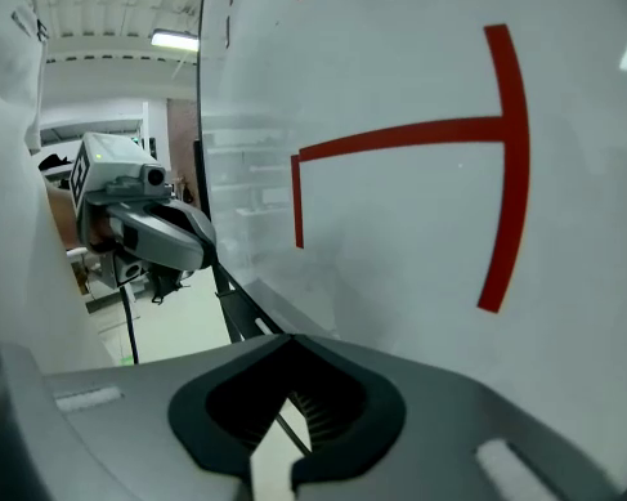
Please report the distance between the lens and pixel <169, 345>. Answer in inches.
roughly 43 inches
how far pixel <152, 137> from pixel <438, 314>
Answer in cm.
roughly 563 centimetres
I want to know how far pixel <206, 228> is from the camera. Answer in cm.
roughly 16 centimetres
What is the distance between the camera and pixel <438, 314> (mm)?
roughly 94 millimetres
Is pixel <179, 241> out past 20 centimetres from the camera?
no
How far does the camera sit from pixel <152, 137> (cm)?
roughly 324 centimetres
